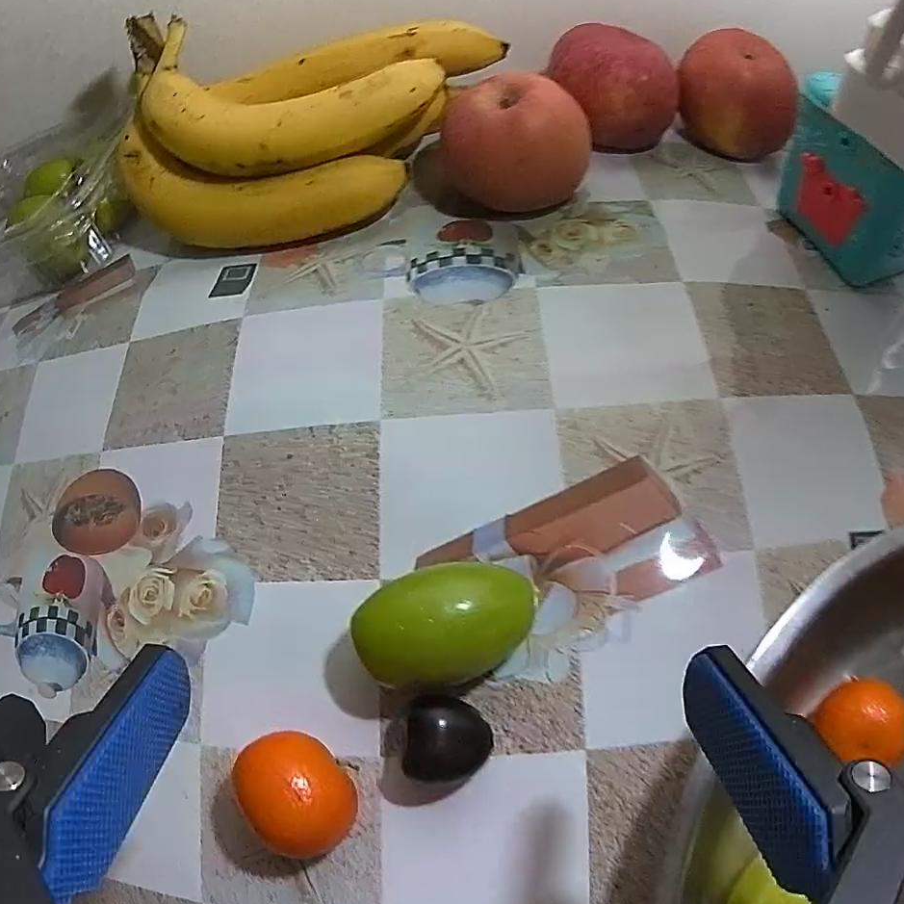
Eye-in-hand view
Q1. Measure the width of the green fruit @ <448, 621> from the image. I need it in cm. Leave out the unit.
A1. 3.5

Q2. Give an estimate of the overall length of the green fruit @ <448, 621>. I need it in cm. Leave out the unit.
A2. 5.4

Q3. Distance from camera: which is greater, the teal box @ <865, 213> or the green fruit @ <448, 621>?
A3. teal box

